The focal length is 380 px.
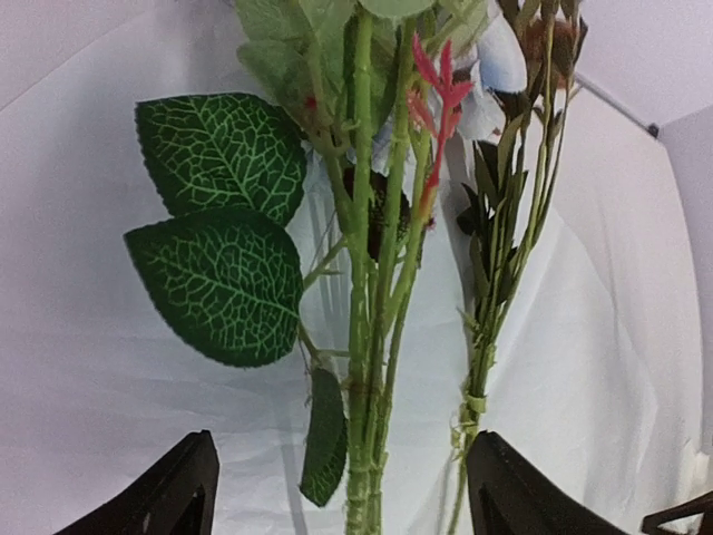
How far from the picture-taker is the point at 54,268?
109mm

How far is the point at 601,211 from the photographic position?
282 millimetres

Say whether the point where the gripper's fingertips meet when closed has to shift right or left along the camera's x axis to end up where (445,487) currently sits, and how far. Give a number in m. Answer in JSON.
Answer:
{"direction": "right", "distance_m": 0.048}

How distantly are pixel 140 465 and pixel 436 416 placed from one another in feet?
0.426

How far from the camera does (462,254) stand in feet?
0.631

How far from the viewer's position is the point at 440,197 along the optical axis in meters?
0.192

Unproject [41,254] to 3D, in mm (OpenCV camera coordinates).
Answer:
(-112, -2, 108)

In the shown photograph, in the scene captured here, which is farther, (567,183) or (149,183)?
(567,183)

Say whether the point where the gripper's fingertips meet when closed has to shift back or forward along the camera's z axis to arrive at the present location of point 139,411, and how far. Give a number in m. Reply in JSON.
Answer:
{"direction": "forward", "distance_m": 0.020}

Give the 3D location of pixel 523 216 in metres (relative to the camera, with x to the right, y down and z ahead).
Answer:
(0.111, -0.028, 0.222)

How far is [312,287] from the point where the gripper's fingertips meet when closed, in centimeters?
7.3

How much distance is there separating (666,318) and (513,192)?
0.342 meters

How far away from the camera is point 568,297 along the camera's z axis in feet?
0.761

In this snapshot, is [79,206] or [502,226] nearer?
[79,206]

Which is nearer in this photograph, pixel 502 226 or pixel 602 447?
pixel 502 226

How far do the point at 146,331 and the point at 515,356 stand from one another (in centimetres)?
18.6

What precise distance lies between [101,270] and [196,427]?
0.218 feet

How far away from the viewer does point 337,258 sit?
0.159 metres

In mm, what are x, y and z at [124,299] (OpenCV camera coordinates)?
(-80, 14, 120)

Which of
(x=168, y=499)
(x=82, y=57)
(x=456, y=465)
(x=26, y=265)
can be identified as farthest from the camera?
(x=456, y=465)

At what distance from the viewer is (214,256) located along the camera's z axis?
7.2 cm

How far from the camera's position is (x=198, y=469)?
0.081 metres

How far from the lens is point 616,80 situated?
37.6 centimetres

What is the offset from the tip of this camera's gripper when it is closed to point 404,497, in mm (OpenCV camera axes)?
(27, 58, 57)

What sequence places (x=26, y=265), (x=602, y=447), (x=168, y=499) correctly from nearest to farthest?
(x=168, y=499) → (x=26, y=265) → (x=602, y=447)

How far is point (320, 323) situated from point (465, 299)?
0.080m

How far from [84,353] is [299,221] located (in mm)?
99
